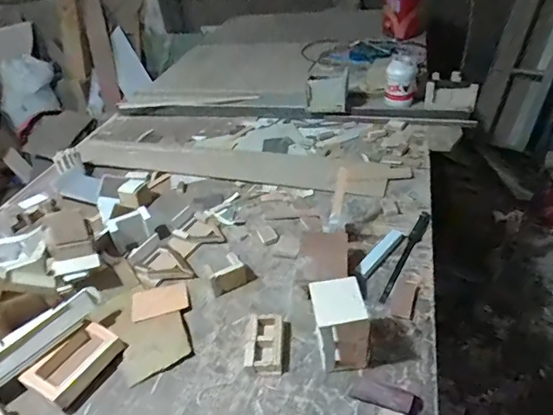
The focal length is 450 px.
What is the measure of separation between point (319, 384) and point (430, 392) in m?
0.19

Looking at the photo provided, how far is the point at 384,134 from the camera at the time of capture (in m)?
1.45

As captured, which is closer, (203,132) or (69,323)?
(69,323)

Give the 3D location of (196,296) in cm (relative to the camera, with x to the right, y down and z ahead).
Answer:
(-17.5, 19.3, 98.4)

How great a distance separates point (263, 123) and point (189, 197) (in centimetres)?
47.2

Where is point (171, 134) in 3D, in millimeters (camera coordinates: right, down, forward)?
(-408, -284, 1753)

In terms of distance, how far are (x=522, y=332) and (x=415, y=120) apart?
984 mm

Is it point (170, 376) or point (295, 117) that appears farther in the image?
point (295, 117)

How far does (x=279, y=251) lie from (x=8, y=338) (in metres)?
0.57

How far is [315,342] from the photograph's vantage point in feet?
2.75

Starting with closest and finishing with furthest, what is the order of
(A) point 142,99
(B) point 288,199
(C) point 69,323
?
(C) point 69,323 < (B) point 288,199 < (A) point 142,99

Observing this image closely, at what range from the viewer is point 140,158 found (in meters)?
1.51

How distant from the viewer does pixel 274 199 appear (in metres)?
1.25

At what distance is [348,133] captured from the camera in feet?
4.96

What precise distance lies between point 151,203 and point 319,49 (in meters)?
1.36

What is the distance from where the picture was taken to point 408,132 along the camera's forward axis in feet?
4.68

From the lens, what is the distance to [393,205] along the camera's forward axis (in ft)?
3.78

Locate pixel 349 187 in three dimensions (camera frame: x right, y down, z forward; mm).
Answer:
(205, -55, 1246)

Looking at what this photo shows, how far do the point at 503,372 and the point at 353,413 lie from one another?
3.864 feet

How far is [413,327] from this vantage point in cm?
85.3

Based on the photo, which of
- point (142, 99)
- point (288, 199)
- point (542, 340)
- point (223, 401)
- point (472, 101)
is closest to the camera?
point (223, 401)

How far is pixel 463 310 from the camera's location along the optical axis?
6.019 ft

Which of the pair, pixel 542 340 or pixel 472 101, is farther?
pixel 542 340
